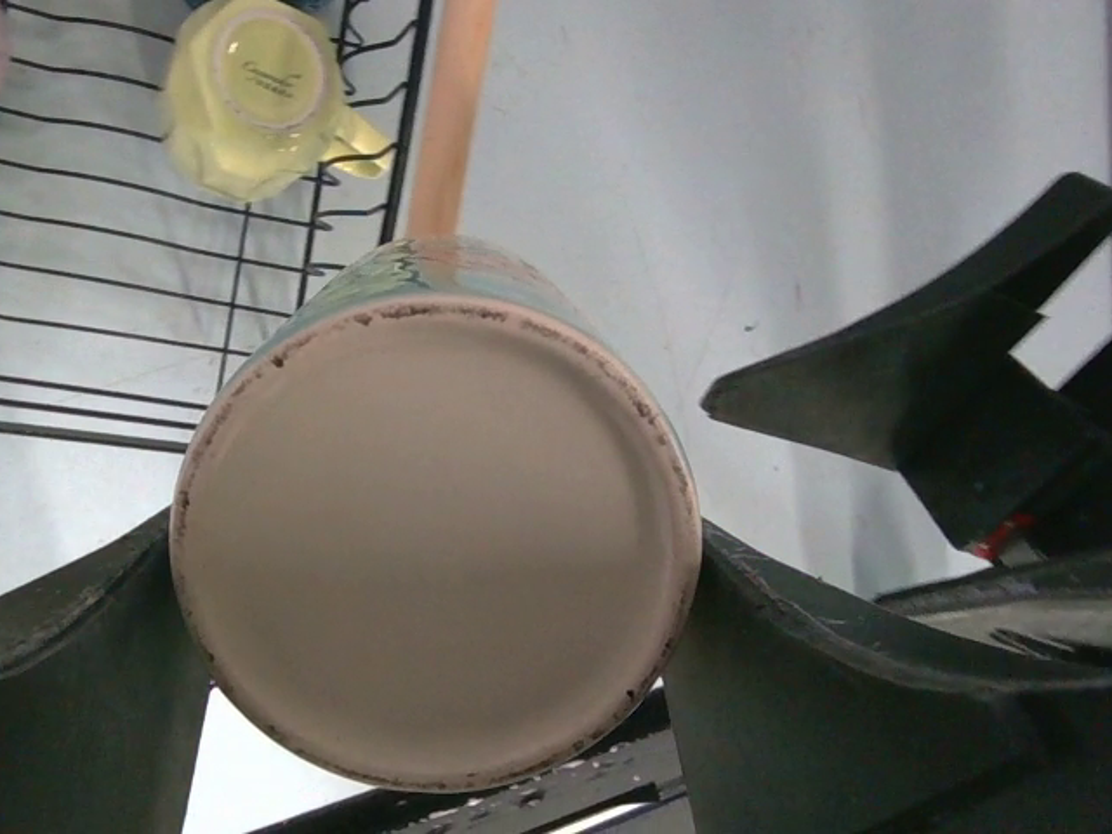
Operator: Suppose a detector swapped the horizontal pixel positions of the yellow cup and the painted mug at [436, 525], with x growing rightward. Would the x-value it gives the yellow cup be too large or too small? Answer in JSON.
Robot: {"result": "too large"}
Operator: The dish rack at [129, 278] would vanish from the frame earliest under a pan in which direction, right or left? Answer in JSON.
Robot: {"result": "right"}
Operator: To make 'the yellow cup is ___ the camera than the painted mug' true, which would you put in the blank, closer to or farther from? Answer in JSON.
Robot: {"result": "farther from"}
Operator: Which side of the yellow cup would I tap, right or left as seen in the image, to move it farther from the painted mug? Answer in JSON.
Robot: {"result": "right"}
Operator: To hide the part of the dish rack at [129, 278], which half of the photo should you cover, the left or right? Answer in JSON.
Robot: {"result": "left"}
